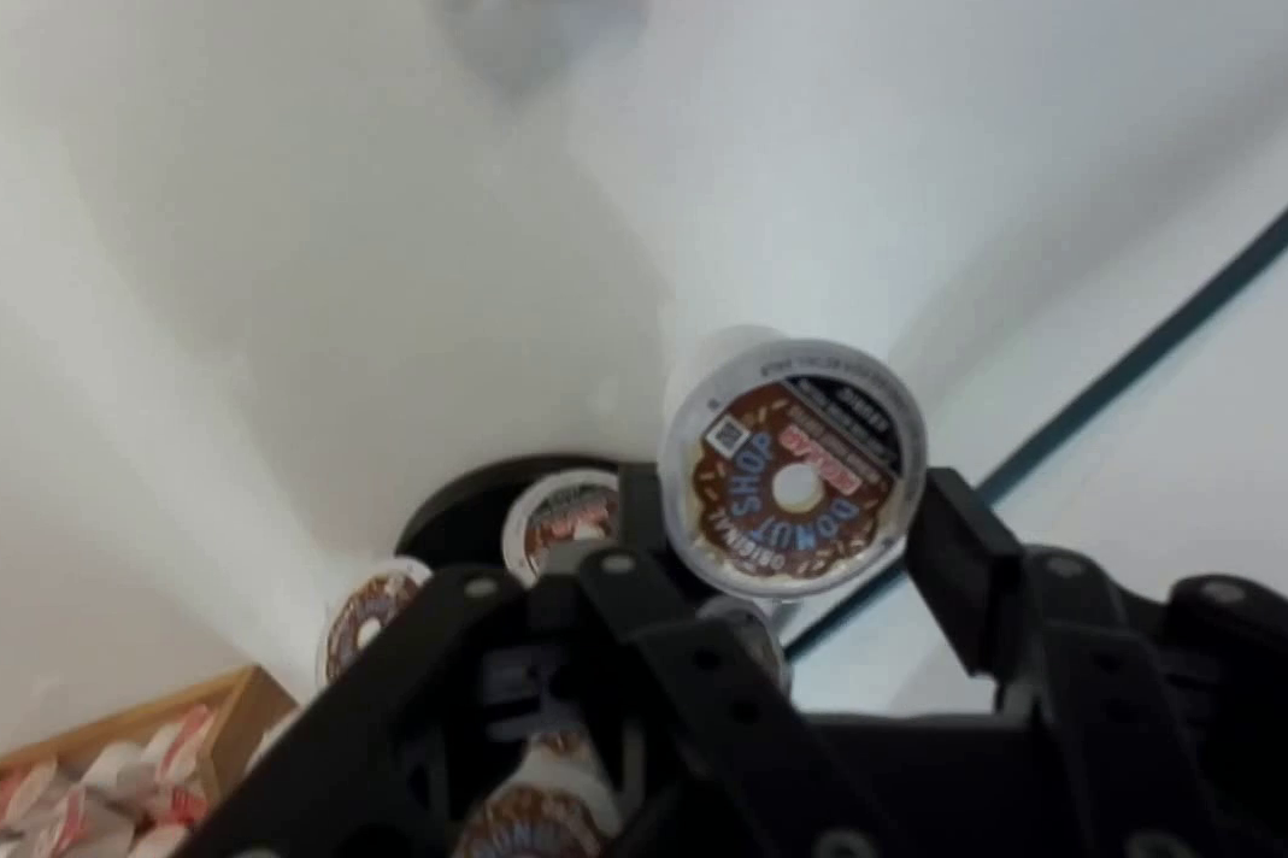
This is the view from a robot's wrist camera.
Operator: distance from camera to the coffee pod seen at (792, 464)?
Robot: about 157 mm
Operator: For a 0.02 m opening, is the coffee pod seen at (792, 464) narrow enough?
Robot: no
